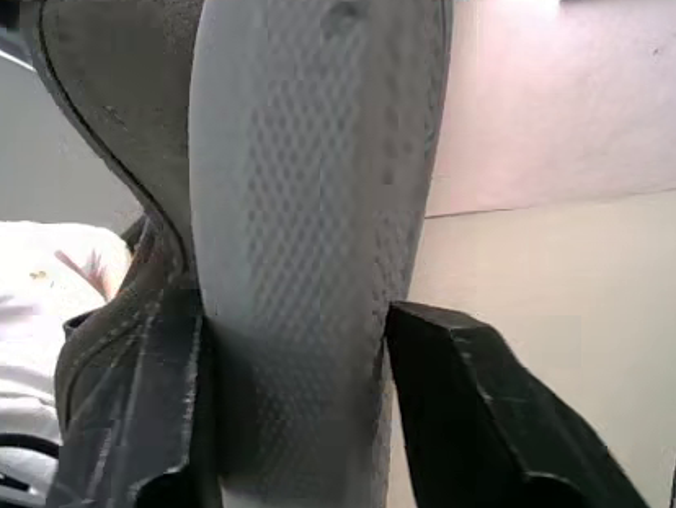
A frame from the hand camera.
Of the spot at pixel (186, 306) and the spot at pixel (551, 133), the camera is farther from the spot at pixel (551, 133).
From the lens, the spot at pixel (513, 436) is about 3 inches away.
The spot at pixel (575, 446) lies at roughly 3 inches from the camera.
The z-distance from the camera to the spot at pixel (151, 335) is 3 inches.
